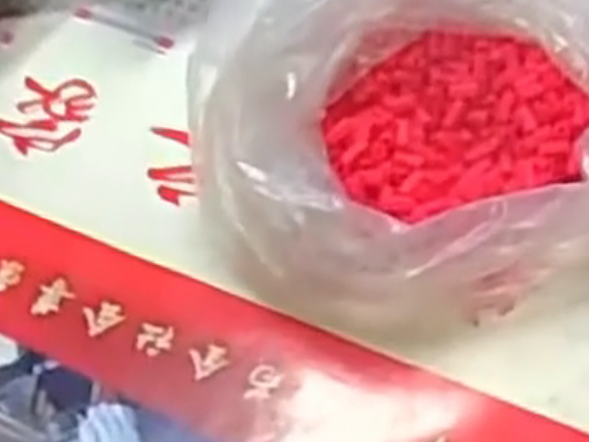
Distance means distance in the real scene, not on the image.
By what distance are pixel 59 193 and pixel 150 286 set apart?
0.075 meters

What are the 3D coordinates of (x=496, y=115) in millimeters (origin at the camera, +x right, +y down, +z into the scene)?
(100, -52, 554)

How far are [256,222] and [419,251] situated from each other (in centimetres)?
7.6

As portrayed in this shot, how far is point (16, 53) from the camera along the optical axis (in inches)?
24.96

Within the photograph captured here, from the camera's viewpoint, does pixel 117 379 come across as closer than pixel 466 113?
Yes

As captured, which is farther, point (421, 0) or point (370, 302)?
point (421, 0)

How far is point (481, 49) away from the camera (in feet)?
1.837

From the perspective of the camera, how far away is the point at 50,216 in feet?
1.847

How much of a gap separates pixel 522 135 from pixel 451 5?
0.078 metres

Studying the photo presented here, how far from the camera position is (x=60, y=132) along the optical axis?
0.596 metres

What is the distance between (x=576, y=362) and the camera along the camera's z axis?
48.4cm

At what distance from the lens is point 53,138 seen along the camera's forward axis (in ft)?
1.950

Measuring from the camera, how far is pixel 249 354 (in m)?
0.503

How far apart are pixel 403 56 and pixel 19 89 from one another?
8.03 inches

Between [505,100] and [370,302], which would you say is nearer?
[370,302]

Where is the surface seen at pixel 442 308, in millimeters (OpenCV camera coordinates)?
(66, 39, 496)

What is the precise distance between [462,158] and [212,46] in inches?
5.92

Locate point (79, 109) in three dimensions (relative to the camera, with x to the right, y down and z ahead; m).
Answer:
(-0.111, -0.058, 0.602)

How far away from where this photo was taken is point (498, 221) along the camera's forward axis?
475mm

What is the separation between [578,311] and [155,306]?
19.3 cm

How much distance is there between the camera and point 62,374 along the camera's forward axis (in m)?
0.504
